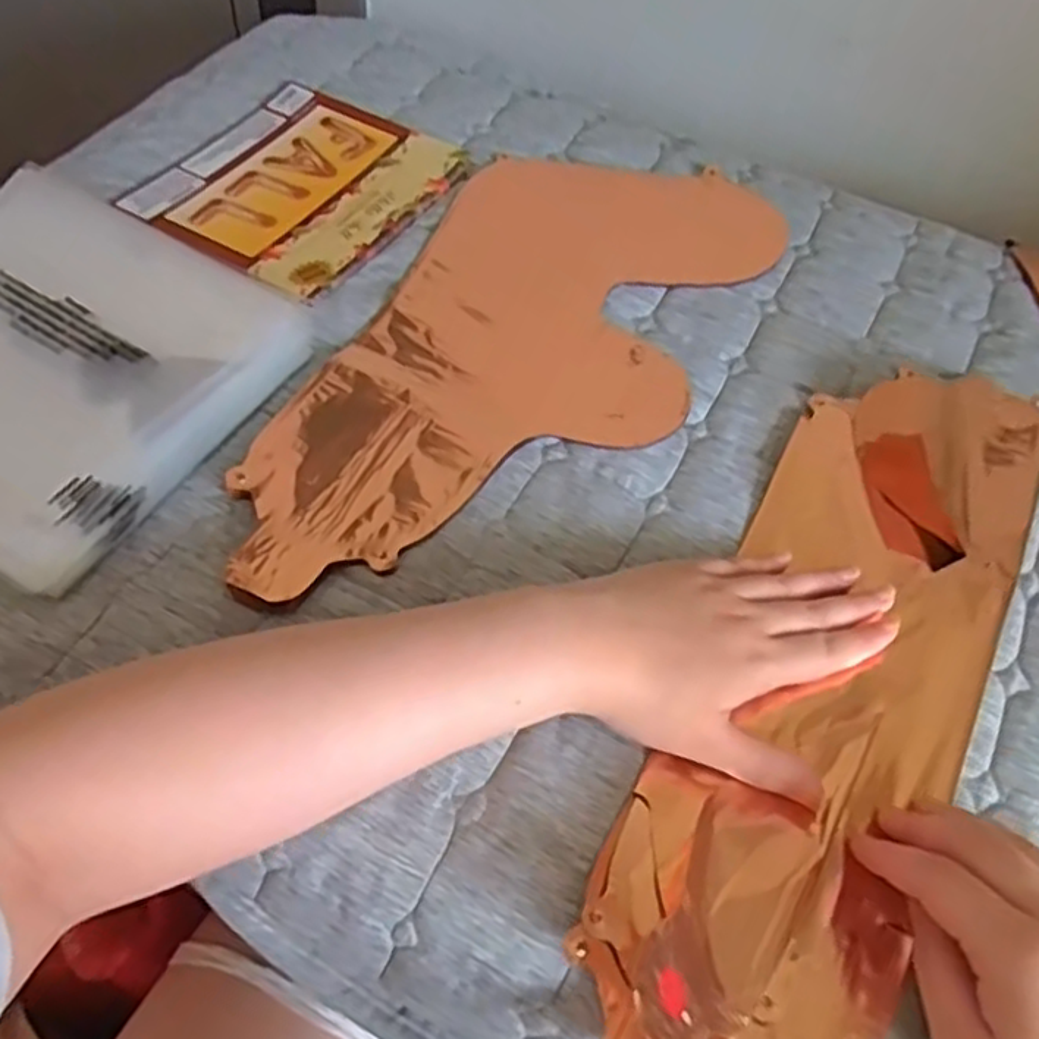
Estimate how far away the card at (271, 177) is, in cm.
63.3
